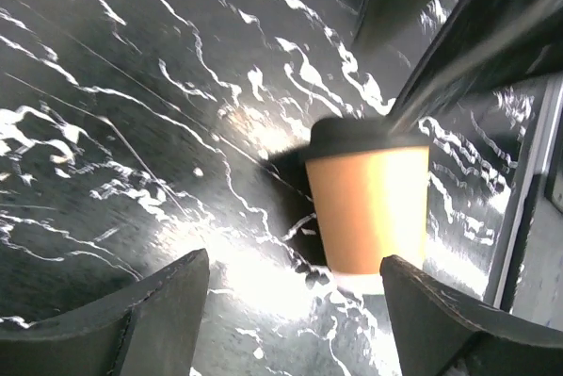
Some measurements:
Relative to my fingers, the cup seen at column 367, row 171 is on my right.
With the gripper as reference, the black lid seen at column 335, row 136 sits to the right.
For the fingertips to be even with the black lid seen at column 335, row 136, the arm must advance 0.09 meters.
